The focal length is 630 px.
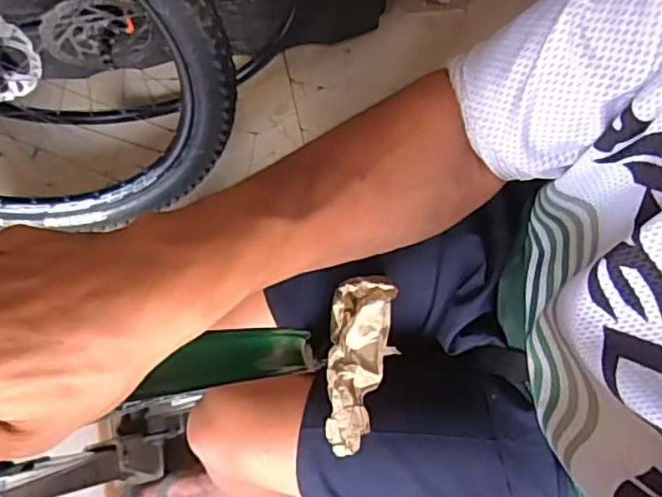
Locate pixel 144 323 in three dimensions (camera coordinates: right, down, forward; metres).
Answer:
(-0.076, 0.031, 0.258)

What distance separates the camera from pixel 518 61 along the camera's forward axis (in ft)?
1.075

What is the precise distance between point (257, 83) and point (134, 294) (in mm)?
953

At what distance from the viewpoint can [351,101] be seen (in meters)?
1.204

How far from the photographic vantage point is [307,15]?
42.07 inches

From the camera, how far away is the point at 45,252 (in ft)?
0.877

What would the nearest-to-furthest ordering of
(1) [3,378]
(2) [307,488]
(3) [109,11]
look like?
(1) [3,378], (2) [307,488], (3) [109,11]

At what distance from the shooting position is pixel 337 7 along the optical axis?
3.549ft

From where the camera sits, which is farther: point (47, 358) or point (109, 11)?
point (109, 11)

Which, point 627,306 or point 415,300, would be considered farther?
point 415,300

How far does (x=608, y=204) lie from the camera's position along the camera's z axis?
0.358 metres

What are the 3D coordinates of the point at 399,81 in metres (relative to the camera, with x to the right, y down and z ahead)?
(0.135, -0.327, 1.232)

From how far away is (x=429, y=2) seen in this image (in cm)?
122.3

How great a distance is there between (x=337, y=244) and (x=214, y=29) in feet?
1.706

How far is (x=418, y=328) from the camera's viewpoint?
591 mm

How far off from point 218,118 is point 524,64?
0.606 m

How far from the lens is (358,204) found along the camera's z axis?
12.90 inches

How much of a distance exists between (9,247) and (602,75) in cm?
27.9

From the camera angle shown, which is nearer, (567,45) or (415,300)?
(567,45)

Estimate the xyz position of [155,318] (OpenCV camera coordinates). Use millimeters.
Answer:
(-72, 29, 260)

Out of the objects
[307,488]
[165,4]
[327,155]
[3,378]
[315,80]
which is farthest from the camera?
[315,80]

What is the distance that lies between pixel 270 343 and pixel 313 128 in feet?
2.596
